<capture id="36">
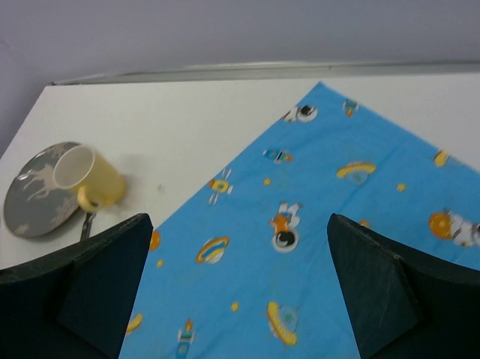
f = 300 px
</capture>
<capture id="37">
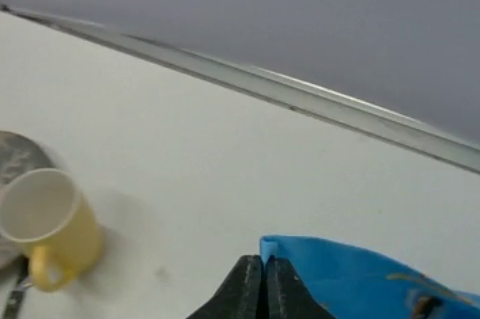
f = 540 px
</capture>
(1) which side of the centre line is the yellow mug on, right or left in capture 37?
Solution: Left.
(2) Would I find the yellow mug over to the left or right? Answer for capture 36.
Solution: Left.
